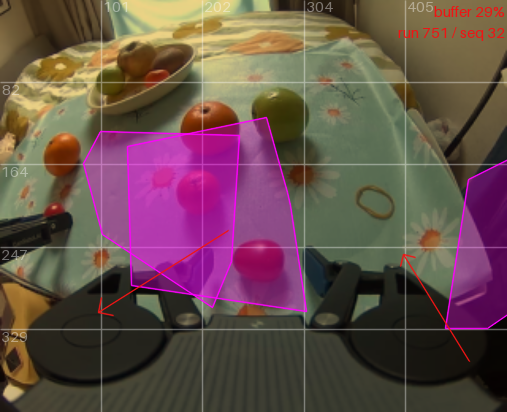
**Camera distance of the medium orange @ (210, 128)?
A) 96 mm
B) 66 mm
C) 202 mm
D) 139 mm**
C

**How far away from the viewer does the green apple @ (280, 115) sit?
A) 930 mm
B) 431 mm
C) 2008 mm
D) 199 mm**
D

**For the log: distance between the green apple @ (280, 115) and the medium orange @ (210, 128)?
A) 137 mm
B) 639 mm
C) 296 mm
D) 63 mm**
D

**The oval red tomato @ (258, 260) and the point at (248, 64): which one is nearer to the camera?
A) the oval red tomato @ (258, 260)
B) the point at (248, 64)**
A

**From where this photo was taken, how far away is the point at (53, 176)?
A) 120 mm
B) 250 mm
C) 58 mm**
B

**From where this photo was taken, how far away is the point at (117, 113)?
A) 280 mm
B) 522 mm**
A

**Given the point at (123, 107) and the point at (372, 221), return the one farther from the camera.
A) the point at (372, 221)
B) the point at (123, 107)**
B

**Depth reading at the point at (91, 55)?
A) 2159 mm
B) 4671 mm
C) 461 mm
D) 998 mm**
D

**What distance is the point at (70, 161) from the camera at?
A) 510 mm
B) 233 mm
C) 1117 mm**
B

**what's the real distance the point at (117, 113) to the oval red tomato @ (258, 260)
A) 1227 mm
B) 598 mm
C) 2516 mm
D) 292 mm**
D

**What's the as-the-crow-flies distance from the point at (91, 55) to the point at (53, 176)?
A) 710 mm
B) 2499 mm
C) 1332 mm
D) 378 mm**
C

